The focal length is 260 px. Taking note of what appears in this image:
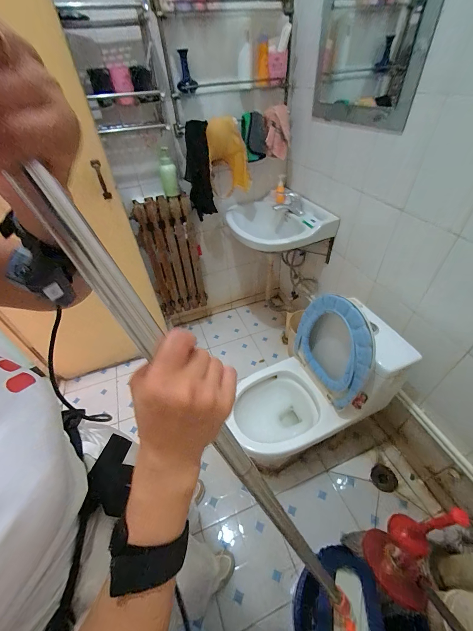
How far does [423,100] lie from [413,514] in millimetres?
1495

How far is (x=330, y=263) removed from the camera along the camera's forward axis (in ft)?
4.36

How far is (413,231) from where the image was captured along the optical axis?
2.883 ft

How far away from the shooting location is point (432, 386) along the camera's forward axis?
983mm

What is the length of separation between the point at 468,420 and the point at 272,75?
61.38 inches

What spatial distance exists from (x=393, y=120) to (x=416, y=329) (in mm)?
747

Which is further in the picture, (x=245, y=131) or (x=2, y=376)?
(x=245, y=131)

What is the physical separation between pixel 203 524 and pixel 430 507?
985 mm

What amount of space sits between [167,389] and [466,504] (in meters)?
1.37

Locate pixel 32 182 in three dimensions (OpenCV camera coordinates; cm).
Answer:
(-11.0, -7.2, 13.9)

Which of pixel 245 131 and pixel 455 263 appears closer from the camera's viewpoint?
pixel 455 263

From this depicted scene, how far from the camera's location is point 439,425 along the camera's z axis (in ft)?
3.26

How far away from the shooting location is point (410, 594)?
628 millimetres

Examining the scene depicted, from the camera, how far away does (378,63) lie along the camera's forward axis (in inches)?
44.75

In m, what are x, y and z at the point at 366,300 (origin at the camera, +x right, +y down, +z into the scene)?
(0.620, -0.073, 1.226)

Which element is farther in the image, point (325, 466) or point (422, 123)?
point (325, 466)

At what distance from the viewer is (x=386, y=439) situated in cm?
129.9

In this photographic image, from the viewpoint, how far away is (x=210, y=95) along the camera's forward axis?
1.06 m

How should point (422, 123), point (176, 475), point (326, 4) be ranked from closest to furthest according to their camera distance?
point (176, 475)
point (422, 123)
point (326, 4)

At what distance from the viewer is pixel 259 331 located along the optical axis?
189.5 cm

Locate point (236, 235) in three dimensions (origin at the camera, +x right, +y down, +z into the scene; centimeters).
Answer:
(0.1, -38.8, 125.2)

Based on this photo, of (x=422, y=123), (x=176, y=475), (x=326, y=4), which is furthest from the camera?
(x=326, y=4)

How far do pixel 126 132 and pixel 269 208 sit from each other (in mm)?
756
